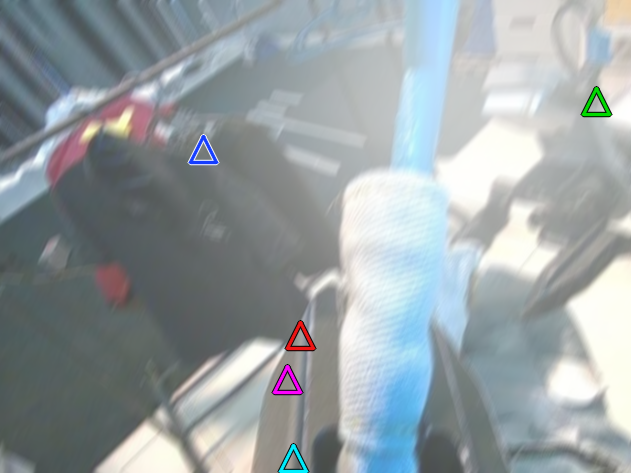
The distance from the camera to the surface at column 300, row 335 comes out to 8 centimetres.
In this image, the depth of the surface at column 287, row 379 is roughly 8 centimetres.
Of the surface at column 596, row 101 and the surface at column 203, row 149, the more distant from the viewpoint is the surface at column 203, row 149.
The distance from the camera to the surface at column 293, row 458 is 6 centimetres.
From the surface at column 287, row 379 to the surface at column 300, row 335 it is 1 centimetre.
